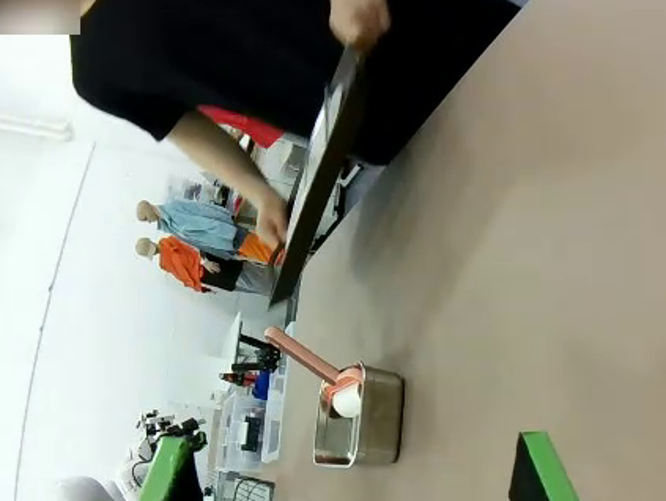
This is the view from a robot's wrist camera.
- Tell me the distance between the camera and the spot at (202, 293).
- 17.6 feet.
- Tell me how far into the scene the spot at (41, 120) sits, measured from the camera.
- 16.7 feet.
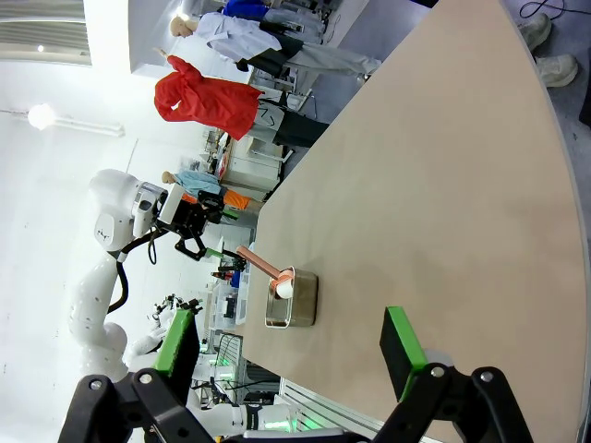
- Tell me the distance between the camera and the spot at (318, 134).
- 8.8 feet.
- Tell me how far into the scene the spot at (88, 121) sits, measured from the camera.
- 15.3 feet.
